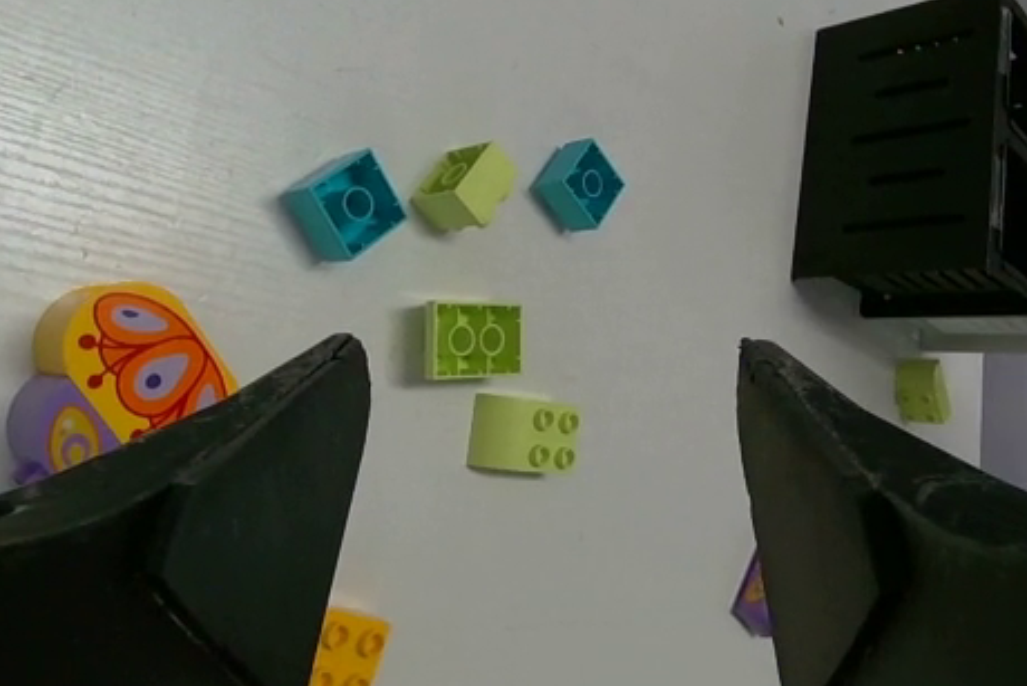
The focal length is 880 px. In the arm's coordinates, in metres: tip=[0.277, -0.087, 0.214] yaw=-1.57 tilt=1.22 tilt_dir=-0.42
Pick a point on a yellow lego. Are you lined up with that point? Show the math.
Yellow lego: pixel (353, 640)
Where the gripper would land if lowered straight down: (148, 369)
Offset right in the image ≈ 0.086 m
Offset up in the image ≈ -0.098 m
Image right, in the arm's axes = (cos(yaw), sin(yaw)) = (cos(-1.57), sin(-1.57)) = (0.001, -1.000)
Image up, in the arm's axes = (-sin(yaw), cos(yaw)) = (1.000, 0.001)
Move = offset right * image right + offset up * image up = 0.086 * (0.001, -1.000) + (-0.098) * (1.000, 0.001) = (-0.098, -0.086) m
New position = tip + move = (0.277, -0.087) + (-0.098, -0.086) = (0.179, -0.173) m
Distance to move = sqrt((-0.098)^2 + (-0.086)^2) = 0.130 m
Lined up (within 0.02 m)? 0.130 >= 0.02, so no
